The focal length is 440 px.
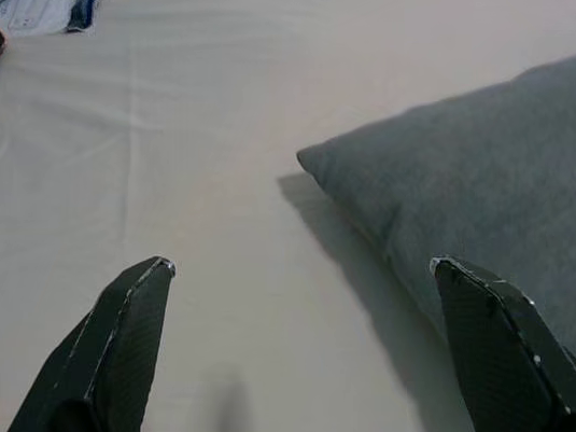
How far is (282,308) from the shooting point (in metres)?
0.330

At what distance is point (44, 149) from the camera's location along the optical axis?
1.559 ft

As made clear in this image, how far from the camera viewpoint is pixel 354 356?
0.998ft

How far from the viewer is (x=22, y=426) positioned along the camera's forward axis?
0.060 metres

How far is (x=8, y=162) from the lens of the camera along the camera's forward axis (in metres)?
0.467

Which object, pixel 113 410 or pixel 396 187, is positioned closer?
pixel 113 410

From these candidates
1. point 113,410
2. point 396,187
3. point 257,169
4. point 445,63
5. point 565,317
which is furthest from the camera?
point 445,63

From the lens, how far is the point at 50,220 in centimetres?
40.7

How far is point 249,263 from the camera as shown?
358mm

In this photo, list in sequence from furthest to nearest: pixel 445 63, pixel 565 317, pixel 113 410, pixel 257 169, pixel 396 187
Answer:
pixel 445 63 > pixel 257 169 > pixel 396 187 > pixel 565 317 > pixel 113 410

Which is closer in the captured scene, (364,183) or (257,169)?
(364,183)

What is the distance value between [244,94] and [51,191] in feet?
0.757

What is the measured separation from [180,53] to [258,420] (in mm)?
464

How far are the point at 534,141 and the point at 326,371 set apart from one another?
195mm

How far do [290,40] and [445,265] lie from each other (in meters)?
0.519

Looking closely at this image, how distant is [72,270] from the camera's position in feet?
1.213

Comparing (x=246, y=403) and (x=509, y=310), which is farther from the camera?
(x=246, y=403)

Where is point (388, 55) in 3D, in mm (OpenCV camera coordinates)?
(121, -194, 537)

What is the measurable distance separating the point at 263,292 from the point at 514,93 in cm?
22.7

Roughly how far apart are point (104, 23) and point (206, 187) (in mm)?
393

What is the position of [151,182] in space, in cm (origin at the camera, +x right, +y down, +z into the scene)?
(-13.4, -3.3, 42.7)

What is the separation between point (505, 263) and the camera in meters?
0.231

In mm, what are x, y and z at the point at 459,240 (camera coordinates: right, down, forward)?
(94, 14, 245)
